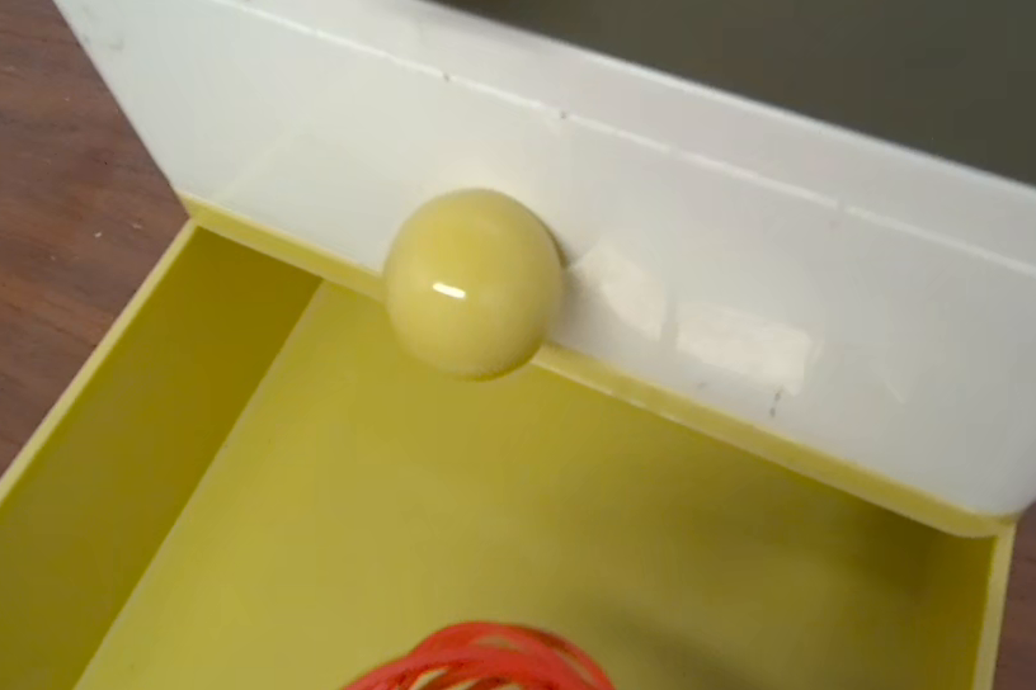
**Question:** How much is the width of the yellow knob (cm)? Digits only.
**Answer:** 2.7

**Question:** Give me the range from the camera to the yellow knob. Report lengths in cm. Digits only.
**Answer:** 12.9

